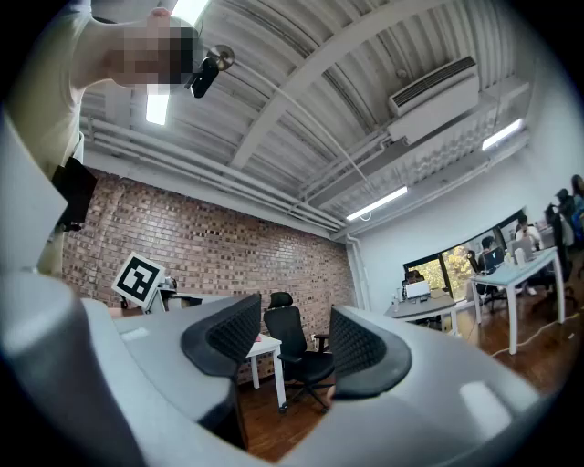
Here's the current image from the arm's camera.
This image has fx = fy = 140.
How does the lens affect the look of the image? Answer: The fisheye lens bends straight lines and leaves the corners dark.
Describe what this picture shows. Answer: A wide-angle view from a gripper shows an office-like room with a brick wall, desks, a black chair, a black-and-white square marker, and a person with a blurred face at the upper left.
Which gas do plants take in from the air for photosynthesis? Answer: Plants take in carbon dioxide.
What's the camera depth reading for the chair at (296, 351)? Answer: 1.11 meters
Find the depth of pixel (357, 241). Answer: 3.25 meters
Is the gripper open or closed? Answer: The gripper is open, with a clear gap between its two jaws.
